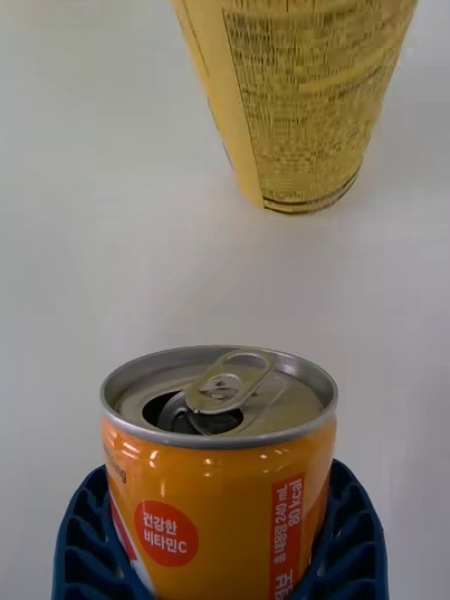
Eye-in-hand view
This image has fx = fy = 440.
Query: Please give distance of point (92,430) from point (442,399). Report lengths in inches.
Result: 6.9 inches.
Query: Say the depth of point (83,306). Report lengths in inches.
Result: 9.3 inches.
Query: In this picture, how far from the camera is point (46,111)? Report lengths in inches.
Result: 10.0 inches.
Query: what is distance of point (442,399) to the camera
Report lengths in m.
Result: 0.203 metres.
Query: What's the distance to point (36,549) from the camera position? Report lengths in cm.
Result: 22.5 centimetres.
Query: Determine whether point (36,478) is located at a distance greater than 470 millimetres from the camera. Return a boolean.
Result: False
